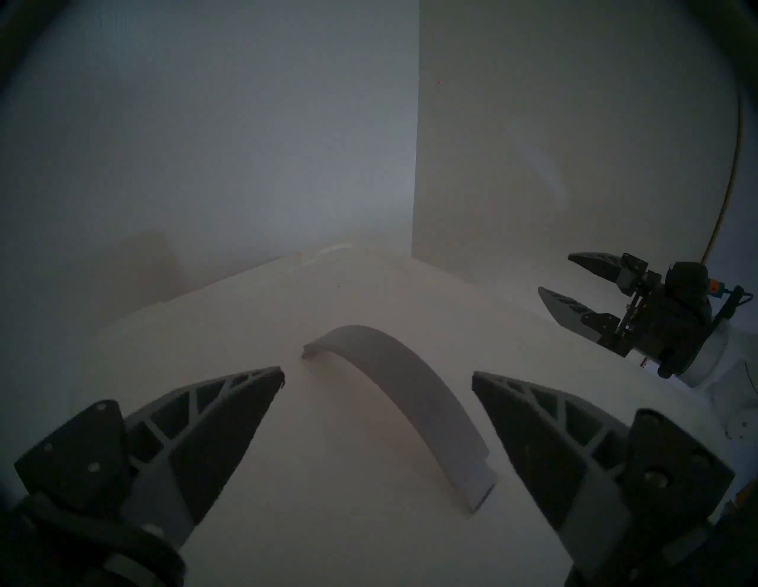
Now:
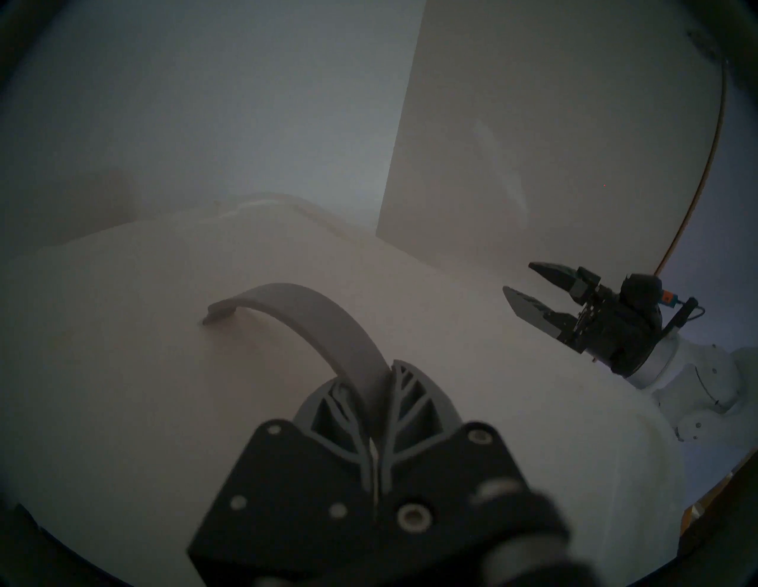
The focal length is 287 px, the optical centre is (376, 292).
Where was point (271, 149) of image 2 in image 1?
[291, 180]
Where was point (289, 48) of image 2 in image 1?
[287, 80]
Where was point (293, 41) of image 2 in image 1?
[290, 72]
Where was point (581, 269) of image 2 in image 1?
[625, 256]
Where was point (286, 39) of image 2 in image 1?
[282, 72]
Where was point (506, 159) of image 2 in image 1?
[533, 141]
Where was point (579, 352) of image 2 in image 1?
[623, 355]
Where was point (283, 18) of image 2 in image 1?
[274, 52]
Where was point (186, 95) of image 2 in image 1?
[200, 150]
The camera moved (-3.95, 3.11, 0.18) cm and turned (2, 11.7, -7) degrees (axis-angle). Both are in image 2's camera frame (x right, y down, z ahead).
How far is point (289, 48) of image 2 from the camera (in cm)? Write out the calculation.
Same point in image 1: (287, 80)
Lens distortion: too large to triangulate
Estimated depth ≈ 32.8 cm
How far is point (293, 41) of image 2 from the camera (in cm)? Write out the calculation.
Same point in image 1: (290, 72)
Lens distortion: too large to triangulate
Estimated depth ≈ 32.5 cm
